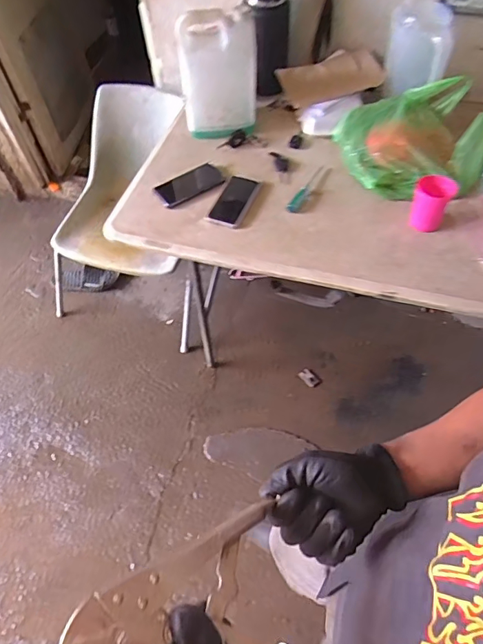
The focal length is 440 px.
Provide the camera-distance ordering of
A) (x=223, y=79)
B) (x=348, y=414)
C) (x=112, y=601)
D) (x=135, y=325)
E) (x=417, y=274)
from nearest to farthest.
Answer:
(x=112, y=601) → (x=417, y=274) → (x=223, y=79) → (x=348, y=414) → (x=135, y=325)

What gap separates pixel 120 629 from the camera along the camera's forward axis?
1.044ft

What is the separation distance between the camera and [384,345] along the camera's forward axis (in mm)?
1843

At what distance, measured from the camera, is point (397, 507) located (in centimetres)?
43.8

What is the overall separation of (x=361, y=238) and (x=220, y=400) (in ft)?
2.79

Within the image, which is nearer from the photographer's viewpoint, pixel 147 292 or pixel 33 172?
pixel 147 292

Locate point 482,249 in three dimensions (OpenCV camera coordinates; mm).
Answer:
(519, -155, 951)

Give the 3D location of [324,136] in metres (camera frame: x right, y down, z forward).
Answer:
(0.228, -0.505, 1.212)

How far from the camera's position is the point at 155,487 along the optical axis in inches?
56.52

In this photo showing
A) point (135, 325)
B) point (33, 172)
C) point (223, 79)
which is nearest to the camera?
point (223, 79)

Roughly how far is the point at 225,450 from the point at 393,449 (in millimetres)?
1100

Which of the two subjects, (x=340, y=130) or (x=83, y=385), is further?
(x=83, y=385)

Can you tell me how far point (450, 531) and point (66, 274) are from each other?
71.17 inches

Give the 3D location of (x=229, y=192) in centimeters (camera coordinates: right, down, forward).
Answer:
(-3.9, -41.0, 141.0)

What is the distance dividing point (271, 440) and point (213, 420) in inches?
8.56

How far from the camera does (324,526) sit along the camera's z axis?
1.324 feet

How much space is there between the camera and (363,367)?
1.65 m

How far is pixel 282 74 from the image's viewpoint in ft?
4.13

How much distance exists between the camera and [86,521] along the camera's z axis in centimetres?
138.8

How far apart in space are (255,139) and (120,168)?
24.51 inches

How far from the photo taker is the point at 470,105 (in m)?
1.26

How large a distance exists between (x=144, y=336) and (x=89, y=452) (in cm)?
48.9

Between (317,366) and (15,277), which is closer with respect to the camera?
(317,366)
